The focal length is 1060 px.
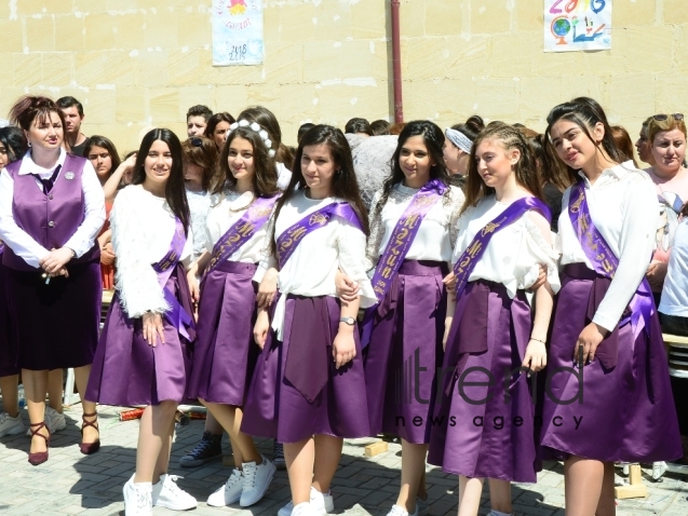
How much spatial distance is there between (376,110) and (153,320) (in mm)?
4655

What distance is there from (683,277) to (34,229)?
332cm

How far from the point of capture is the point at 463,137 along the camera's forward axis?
4677 mm

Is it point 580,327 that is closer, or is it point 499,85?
point 580,327

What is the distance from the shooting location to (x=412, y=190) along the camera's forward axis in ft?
15.3

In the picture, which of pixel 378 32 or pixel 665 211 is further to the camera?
pixel 378 32

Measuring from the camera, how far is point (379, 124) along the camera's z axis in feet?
25.4

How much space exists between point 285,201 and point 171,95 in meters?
5.38

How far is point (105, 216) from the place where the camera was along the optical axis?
18.8ft

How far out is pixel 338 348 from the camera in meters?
4.45

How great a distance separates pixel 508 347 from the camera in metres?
4.15

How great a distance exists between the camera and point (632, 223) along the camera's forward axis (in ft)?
12.9

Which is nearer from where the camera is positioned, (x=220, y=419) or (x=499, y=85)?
(x=220, y=419)

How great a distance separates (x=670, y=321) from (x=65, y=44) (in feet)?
22.5

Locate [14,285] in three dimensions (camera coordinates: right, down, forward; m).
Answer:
(-1.77, 0.15, 5.70)

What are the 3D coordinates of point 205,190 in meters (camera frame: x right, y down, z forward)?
(-0.73, -0.36, 5.60)

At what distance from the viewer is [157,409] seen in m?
4.67

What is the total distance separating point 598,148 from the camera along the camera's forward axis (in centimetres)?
415

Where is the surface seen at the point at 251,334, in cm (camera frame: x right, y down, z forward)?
(-42, 35, 483)

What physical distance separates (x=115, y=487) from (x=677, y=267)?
2.96 metres

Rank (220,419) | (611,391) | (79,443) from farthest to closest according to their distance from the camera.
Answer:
(79,443) → (220,419) → (611,391)

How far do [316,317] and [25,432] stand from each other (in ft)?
8.38

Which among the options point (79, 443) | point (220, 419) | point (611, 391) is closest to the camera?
point (611, 391)
